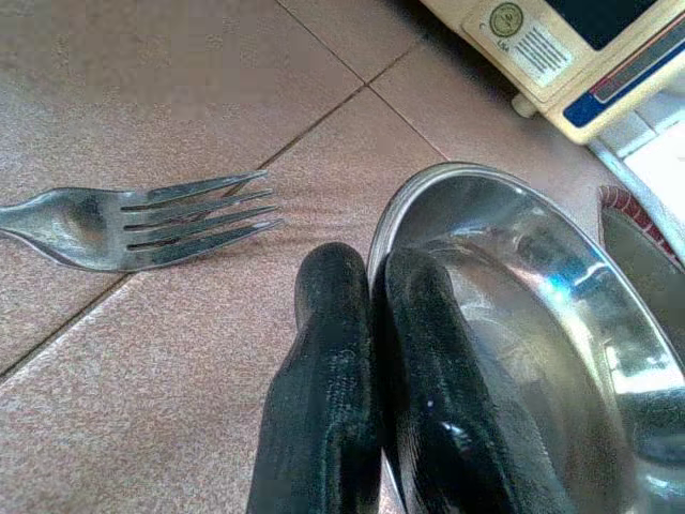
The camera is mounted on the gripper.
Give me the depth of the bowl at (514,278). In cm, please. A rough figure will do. 18 centimetres
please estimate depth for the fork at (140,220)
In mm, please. 120 millimetres
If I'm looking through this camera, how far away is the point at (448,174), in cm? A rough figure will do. 15 centimetres
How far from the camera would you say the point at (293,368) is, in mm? 64 millimetres
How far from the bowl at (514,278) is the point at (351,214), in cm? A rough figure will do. 7 centimetres
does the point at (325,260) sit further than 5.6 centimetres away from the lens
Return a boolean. true
